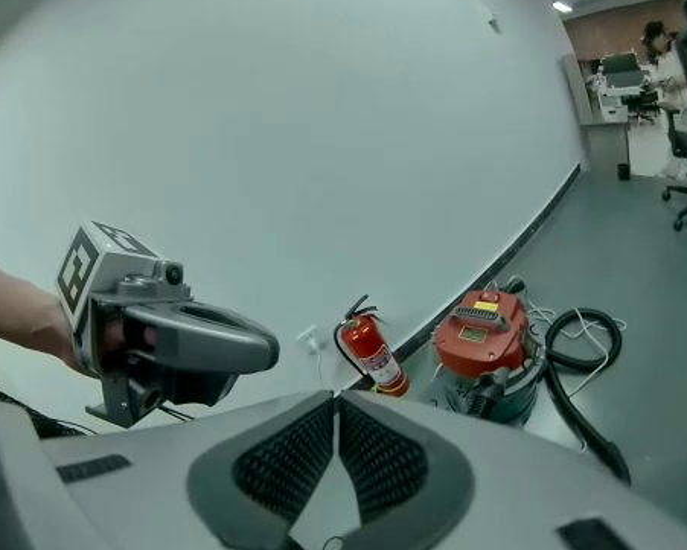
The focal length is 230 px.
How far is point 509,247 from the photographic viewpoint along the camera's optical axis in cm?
114.6

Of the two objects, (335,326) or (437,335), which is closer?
(437,335)

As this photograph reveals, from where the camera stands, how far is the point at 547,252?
3.501ft

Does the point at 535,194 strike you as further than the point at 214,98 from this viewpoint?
Yes

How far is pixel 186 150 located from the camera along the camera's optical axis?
20.56 inches

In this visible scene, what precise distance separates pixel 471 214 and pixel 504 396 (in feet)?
2.653

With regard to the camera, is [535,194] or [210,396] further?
[535,194]

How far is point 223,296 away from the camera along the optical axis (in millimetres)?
663

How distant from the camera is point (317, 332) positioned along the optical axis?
2.684 ft

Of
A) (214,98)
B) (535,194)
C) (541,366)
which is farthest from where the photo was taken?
(535,194)

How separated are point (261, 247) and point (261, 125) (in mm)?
369

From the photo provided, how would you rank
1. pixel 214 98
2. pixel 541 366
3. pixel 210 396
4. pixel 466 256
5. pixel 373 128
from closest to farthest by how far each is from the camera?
pixel 210 396
pixel 541 366
pixel 214 98
pixel 373 128
pixel 466 256

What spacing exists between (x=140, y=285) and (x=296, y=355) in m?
0.735

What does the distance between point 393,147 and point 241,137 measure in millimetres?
511

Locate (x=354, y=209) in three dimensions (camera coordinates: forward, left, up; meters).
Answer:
(0.757, -0.037, 0.222)

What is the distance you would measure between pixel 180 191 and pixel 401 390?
1.071 metres

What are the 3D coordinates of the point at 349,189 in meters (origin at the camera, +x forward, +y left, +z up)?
(0.733, -0.021, 0.283)

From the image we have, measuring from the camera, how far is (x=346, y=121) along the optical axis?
670 millimetres

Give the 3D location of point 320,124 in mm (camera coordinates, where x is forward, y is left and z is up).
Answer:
(645, 69, 476)

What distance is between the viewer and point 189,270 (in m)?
0.607

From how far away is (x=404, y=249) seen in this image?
87.2 cm

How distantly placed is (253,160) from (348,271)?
0.473 m

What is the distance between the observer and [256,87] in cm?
54.4
